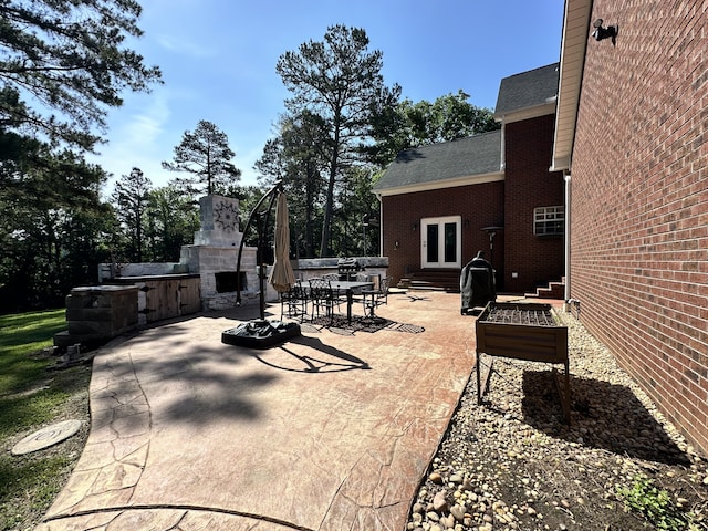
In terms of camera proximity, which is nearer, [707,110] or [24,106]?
[707,110]

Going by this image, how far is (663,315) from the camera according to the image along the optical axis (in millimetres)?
2654

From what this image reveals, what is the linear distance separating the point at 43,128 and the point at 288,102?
46.2 feet

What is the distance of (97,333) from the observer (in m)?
5.72

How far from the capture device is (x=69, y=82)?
926cm

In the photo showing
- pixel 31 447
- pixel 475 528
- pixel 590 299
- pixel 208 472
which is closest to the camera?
pixel 475 528

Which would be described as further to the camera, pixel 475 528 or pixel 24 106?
pixel 24 106

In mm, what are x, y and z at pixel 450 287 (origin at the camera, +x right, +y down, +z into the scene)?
(3988, 889, 12422)

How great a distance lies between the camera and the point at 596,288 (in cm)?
501

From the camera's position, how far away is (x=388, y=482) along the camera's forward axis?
1940mm

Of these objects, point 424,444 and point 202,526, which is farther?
point 424,444

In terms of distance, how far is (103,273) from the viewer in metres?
7.38

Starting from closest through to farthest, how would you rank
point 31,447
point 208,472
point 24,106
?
point 208,472, point 31,447, point 24,106

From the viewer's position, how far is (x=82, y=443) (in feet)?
8.32

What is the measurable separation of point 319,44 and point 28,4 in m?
14.7

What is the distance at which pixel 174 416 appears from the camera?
2.87m

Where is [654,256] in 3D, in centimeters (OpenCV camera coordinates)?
(286, -9, 288)

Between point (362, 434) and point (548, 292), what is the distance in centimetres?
966

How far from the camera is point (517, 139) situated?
37.9 feet

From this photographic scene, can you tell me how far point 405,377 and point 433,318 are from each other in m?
3.81

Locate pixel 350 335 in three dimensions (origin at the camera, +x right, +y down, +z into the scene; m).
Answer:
(-0.07, 1.34, 5.75)

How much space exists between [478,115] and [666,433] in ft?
86.4

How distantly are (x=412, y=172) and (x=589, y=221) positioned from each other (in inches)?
403
